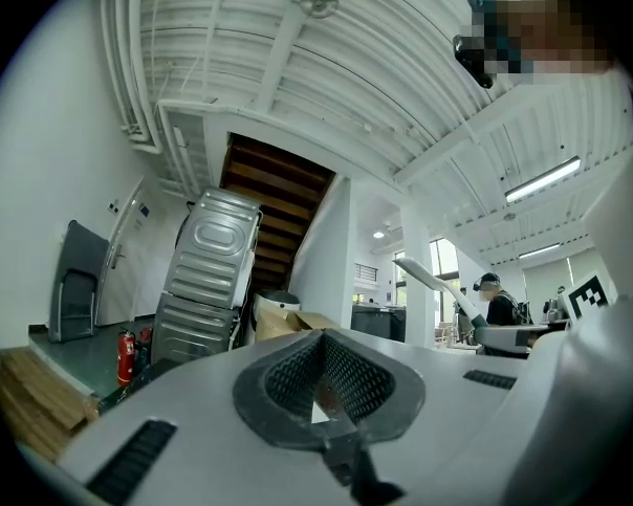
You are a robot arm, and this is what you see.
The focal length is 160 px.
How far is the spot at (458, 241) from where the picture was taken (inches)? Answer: Its depth is about 102.8in.
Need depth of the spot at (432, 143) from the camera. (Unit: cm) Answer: Roughly 125.9cm from the viewpoint.
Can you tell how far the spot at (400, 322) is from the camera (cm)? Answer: That's 166.3cm.
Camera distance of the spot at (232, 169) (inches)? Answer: I'd estimate 61.5in.
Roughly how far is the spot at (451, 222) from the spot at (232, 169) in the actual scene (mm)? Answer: 3699mm or so.
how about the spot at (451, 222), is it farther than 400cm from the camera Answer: Nope.
